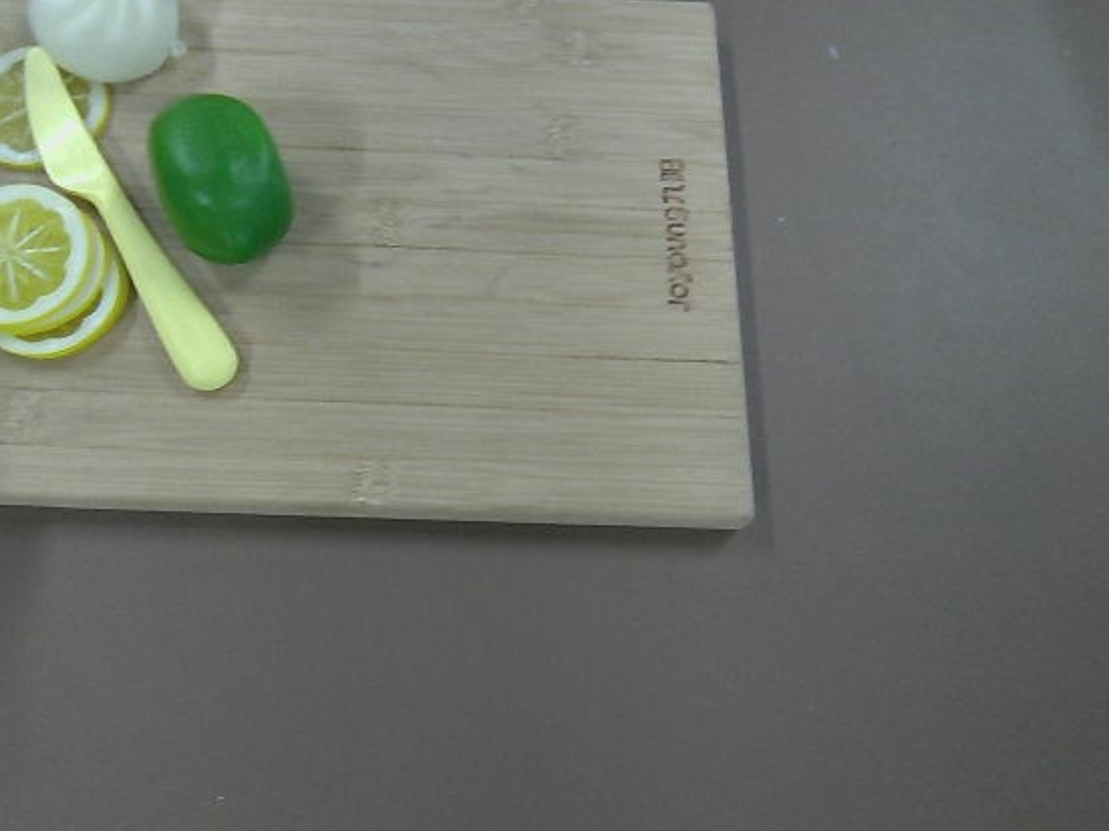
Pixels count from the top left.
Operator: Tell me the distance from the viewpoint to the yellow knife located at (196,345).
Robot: It's 356 millimeters away.
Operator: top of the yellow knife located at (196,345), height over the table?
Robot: It reaches 25 millimeters.
